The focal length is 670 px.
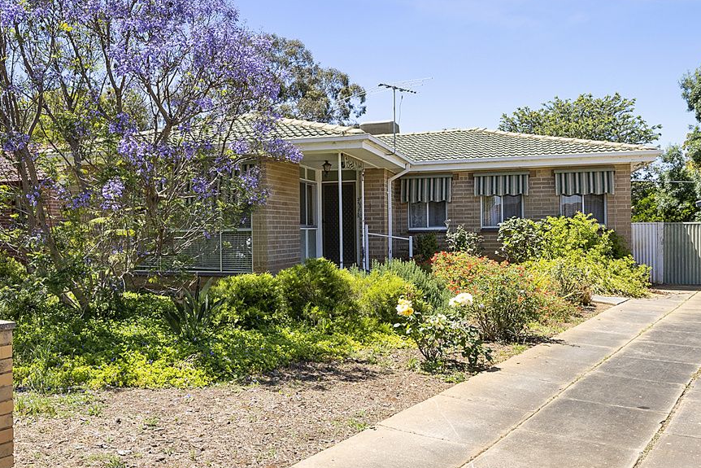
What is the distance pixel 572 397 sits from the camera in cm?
692

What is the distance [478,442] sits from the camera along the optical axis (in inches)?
212

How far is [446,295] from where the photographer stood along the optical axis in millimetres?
11792

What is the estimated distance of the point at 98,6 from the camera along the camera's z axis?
780 centimetres

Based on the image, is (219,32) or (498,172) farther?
(498,172)

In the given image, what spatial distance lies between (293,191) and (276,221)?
109 cm

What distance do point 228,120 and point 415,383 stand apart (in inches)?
161

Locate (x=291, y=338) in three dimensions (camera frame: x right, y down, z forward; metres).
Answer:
(-0.80, 1.37, 8.79)

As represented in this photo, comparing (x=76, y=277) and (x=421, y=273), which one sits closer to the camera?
(x=76, y=277)

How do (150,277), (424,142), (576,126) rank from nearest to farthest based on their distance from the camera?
(150,277) → (424,142) → (576,126)

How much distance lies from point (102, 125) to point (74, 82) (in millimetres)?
689

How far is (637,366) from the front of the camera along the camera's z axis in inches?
336

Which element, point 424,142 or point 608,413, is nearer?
point 608,413

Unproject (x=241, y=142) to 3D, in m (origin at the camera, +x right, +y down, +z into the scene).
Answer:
(-1.44, -1.20, 8.68)

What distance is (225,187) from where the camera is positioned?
922 centimetres

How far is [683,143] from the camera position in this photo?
33.5 metres

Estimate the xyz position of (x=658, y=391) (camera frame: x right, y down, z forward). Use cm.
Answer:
(303, 158, 736)

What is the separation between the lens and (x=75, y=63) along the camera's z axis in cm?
821

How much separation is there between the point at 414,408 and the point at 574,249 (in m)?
11.7

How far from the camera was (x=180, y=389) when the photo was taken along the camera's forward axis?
662 cm

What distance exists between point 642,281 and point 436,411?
12123 millimetres

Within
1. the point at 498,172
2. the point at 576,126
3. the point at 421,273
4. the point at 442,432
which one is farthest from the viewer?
the point at 576,126

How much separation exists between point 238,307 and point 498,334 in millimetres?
3689
